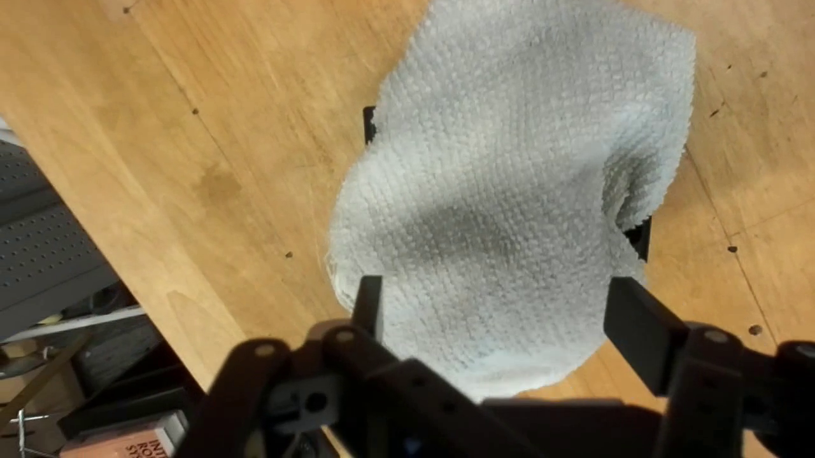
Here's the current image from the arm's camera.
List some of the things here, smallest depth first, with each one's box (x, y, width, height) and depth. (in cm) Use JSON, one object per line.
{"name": "gray perforated metal panel", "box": [0, 141, 48, 59], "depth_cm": 86.5}
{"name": "black plastic object", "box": [58, 342, 146, 98], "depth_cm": 100.1}
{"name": "black plastic object", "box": [0, 142, 118, 197], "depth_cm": 100.2}
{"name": "gray perforated metal panel", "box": [0, 205, 105, 97], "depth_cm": 101.1}
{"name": "black plastic object", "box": [88, 282, 46, 33], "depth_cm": 142.3}
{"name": "cardboard box", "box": [0, 365, 84, 49], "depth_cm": 143.6}
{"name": "black plastic object", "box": [0, 352, 48, 28], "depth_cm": 146.4}
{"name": "cardboard box", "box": [1, 339, 38, 19], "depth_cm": 153.9}

